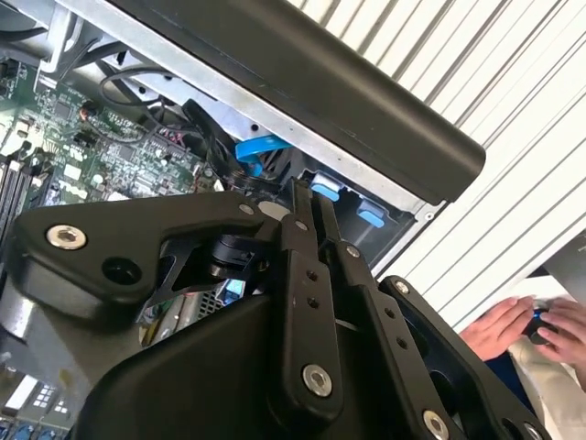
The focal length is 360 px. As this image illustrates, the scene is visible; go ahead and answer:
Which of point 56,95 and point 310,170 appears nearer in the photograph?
point 310,170

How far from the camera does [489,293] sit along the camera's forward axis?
1.526 feet

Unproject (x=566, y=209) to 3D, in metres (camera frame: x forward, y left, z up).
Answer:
(0.399, -0.305, 0.010)

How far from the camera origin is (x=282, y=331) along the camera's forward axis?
74 mm

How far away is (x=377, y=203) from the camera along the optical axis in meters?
0.209

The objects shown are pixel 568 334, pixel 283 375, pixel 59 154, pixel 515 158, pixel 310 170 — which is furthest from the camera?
pixel 568 334

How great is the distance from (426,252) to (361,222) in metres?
0.204

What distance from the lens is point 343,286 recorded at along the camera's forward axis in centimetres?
11.3

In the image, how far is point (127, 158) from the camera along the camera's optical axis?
0.330m

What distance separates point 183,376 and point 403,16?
0.323 meters

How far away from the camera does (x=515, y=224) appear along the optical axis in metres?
0.407

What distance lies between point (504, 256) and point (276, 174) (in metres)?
0.339

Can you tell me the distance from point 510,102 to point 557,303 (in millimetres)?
457

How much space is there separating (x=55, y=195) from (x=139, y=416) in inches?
14.34

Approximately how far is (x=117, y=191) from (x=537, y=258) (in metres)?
0.479

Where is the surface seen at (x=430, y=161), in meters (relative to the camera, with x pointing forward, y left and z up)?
(0.181, -0.070, 0.028)

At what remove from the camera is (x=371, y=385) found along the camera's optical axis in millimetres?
80

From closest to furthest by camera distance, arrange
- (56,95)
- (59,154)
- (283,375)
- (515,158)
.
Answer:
(283,375) < (56,95) < (59,154) < (515,158)

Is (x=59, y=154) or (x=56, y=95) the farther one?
(x=59, y=154)

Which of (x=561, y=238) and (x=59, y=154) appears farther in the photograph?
(x=561, y=238)

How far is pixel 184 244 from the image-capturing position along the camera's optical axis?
0.097 metres

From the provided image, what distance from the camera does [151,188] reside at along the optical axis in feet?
1.140

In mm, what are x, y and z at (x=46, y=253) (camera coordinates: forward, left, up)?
(64, 44, -6)
